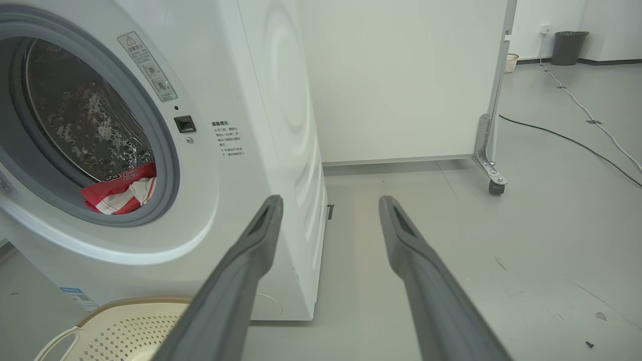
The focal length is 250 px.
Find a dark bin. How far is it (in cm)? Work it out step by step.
Position in the image: (569, 39)
Edge pixels: (567, 64), (572, 31)
Size in the image = √((572 - 567)² + (64 - 31)²) = 33 px
Real size ≈ 28.6 cm
Distance from the camera = focal length × real size / size in the image = 250 × 28.6 / 33 = 216.7 cm
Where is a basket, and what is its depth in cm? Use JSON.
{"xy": [121, 332], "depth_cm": 52.1}
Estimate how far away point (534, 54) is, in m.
2.368
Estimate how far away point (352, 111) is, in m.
0.896
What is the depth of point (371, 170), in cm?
112.7
